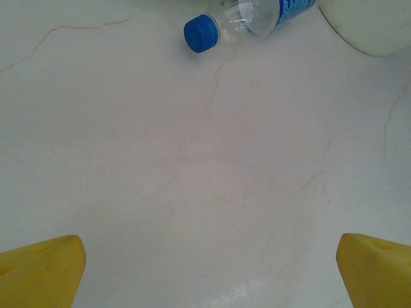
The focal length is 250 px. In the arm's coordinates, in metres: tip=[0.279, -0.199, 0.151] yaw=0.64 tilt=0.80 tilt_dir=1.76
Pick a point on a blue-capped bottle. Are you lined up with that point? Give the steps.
Blue-capped bottle: pixel (250, 19)
Where the gripper would land, going straight down: (145, 232)
Error right in the image ≈ 0.094 m
Error up in the image ≈ 0.215 m
Image right, in the arm's axes = (cos(yaw), sin(yaw)) = (cos(0.64), sin(0.64)) = (0.802, 0.597)
Image up, in the arm's axes = (-sin(yaw), cos(yaw)) = (-0.597, 0.802)
Move = error right × image right + error up × image up = 0.094 × (0.802, 0.597) + 0.215 × (-0.597, 0.802) = (-0.053, 0.229) m
Target = tip + move = (0.279, -0.199) + (-0.053, 0.229) = (0.226, 0.030) m
Distance to move = √((-0.053)² + 0.229²) = 0.235 m
Lined up (within 0.02 m)? 0.235 ≥ 0.02, so no
